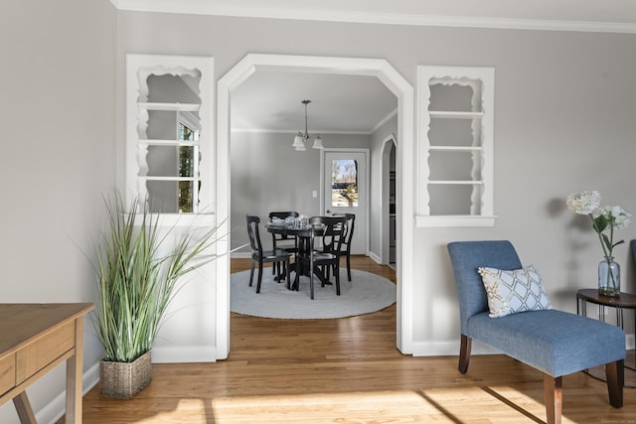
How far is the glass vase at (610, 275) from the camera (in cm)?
246.5
